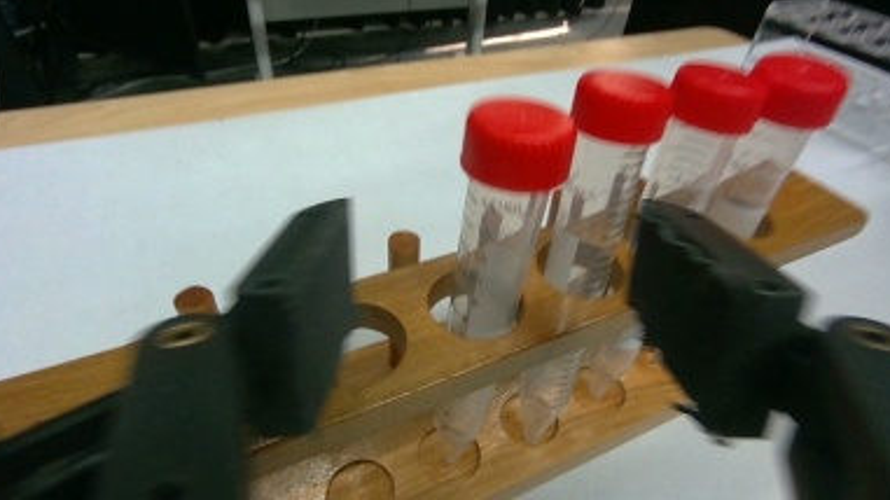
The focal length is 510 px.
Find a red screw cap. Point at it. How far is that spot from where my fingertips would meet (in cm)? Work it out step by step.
Where the fingertips would meet: pixel (489, 254), depth ≈ 11.4 cm
Red screw cap: pixel (804, 82), depth ≈ 11.7 cm
Forward = object depth - fingertip depth = 11.7 - 11.4 = 0.3 cm
Right of the fingertips ≈ 7.4 cm
Down from the fingertips ≈ -3.9 cm
Total distance = √(forward² + right² + down²) = √(0.3² + 7.4² + (-3.9)²) = 8.4 cm
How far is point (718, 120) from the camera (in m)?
0.115
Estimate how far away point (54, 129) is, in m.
0.357
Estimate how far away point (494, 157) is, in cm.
9.1
